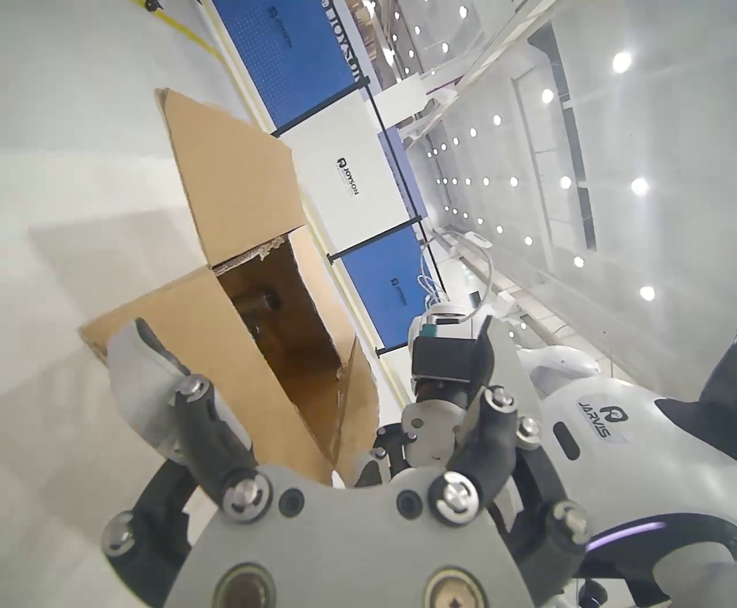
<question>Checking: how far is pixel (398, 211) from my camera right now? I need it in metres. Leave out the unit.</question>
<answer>3.02</answer>
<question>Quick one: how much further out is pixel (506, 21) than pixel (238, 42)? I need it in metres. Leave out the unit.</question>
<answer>1.38</answer>
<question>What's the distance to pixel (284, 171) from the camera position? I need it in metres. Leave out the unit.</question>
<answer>0.38</answer>
